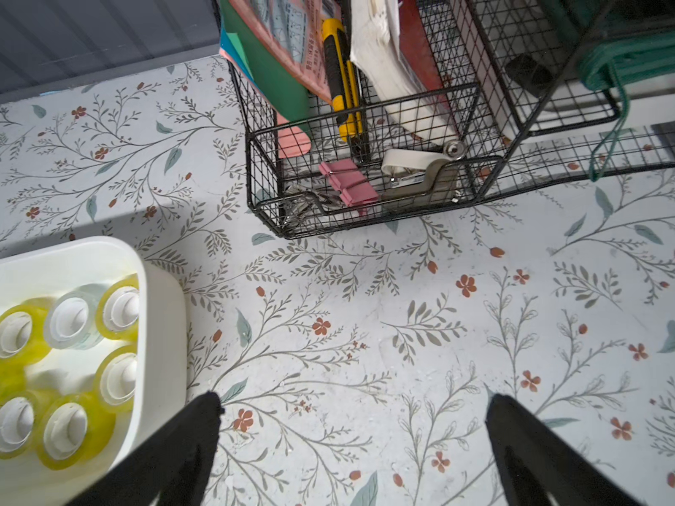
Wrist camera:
Question: how far ahead of the gripper tips is the yellow roll seen at (72,434) along its axis
[A] 0.082 m [B] 0.175 m [C] 0.018 m [D] 0.039 m
Answer: [A]

Question: Does the yellow roll seen at (72,434) lie left or right of the jaws?
[A] left [B] right
Answer: [A]

Question: wrist camera vertical offset from the tool axis to the yellow roll seen at (72,434)
[A] down by 0.149 m [B] up by 0.149 m
Answer: [A]

